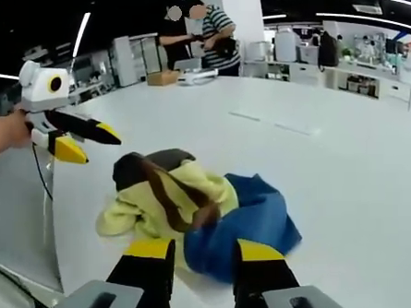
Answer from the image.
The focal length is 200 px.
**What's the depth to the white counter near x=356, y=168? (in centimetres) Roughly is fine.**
about 29 cm

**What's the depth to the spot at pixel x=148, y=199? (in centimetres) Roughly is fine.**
about 25 cm

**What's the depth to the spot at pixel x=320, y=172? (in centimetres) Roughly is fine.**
about 31 cm

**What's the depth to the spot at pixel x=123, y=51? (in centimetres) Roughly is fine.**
about 484 cm

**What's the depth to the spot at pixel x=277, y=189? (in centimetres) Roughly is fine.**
about 29 cm

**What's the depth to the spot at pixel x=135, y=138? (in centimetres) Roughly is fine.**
about 54 cm

